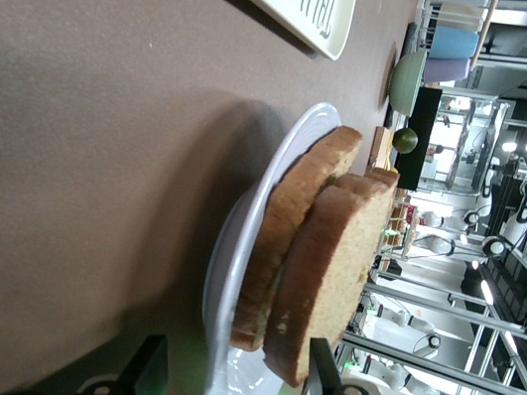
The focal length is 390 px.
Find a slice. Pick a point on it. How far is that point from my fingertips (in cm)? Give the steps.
Where the fingertips would meet: pixel (237, 368), depth: about 16.4 cm
Slice: pixel (334, 243), depth: about 16.5 cm
Forward = object depth - fingertip depth = 16.5 - 16.4 = 0.1 cm
Right of the fingertips: about 4.2 cm
Down from the fingertips: about -5.3 cm
Straight-line distance = sqrt(forward^2 + right^2 + down^2) = sqrt(0.1^2 + 4.2^2 + (-5.3)^2) = 6.8 cm
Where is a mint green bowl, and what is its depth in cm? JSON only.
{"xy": [405, 79], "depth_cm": 77.0}
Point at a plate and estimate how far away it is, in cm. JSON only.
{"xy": [242, 387], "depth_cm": 24.5}
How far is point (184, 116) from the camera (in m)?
0.152
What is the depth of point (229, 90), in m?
0.180
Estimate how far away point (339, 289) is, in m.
0.202
